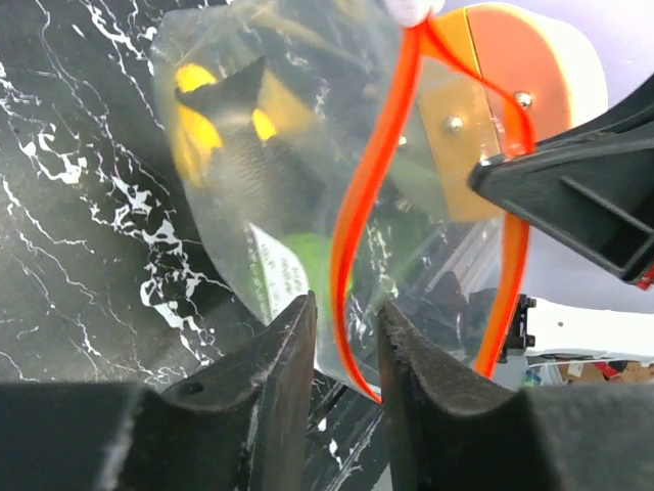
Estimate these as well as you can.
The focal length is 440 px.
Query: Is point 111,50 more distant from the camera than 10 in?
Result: Yes.
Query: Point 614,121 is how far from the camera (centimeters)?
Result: 19.5 cm.
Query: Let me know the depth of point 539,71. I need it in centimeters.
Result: 42.2 cm.
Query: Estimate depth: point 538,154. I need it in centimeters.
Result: 18.5 cm.
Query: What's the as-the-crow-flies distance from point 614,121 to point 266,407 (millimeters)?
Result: 206 mm.
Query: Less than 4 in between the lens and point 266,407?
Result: Yes.
